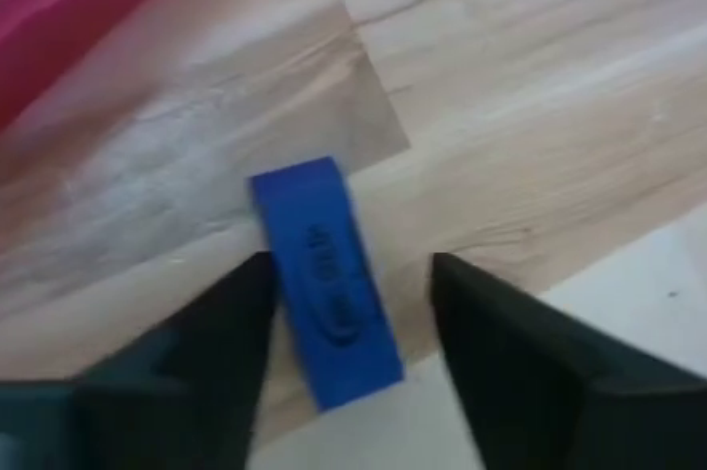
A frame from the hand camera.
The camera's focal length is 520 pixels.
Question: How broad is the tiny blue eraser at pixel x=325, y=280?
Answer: approx. 16 mm

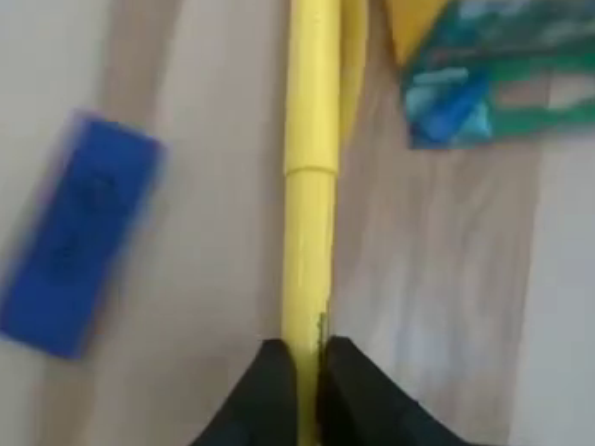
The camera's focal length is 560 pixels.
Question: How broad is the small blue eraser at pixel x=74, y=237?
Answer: approx. 18 mm

